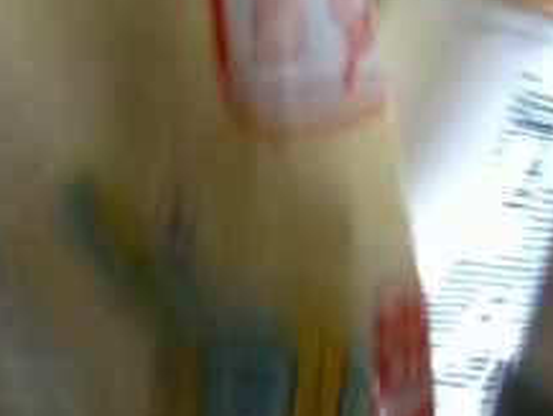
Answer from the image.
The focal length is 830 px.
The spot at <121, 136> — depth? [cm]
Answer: 10.6 cm
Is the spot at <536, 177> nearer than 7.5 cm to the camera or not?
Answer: No
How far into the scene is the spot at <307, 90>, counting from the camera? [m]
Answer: 0.105 m
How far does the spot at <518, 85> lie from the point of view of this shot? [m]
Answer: 0.145 m
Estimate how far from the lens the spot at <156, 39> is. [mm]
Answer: 105 mm
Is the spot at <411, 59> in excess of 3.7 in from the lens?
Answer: Yes
